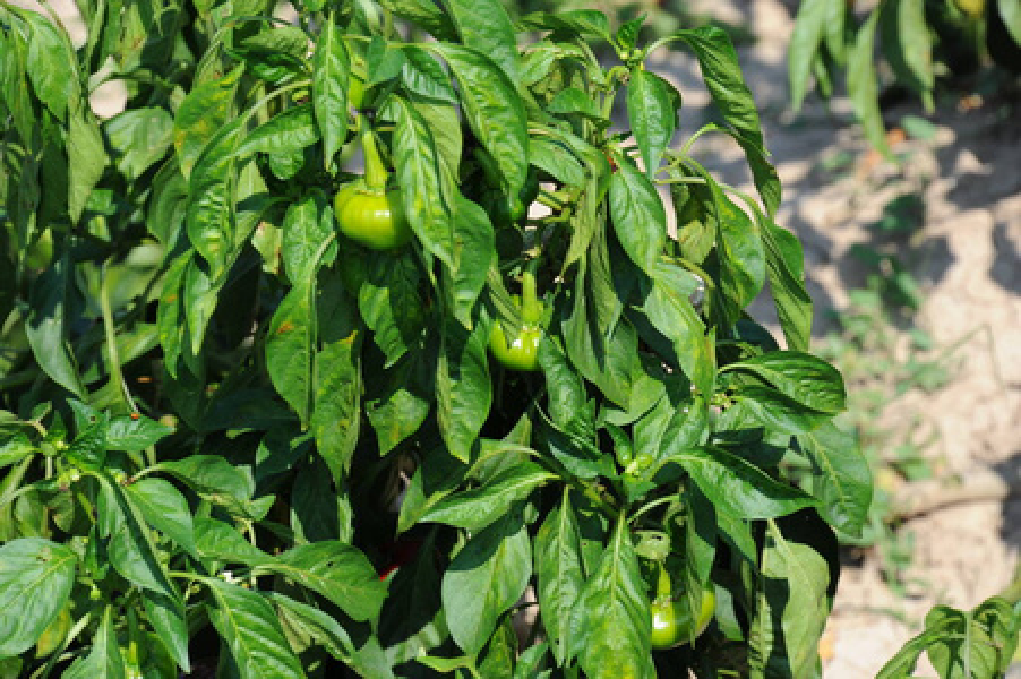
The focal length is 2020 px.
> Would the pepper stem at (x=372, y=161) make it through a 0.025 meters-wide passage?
yes
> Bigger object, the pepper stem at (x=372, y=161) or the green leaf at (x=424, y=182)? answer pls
green leaf
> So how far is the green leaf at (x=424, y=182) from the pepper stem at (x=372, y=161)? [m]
0.05
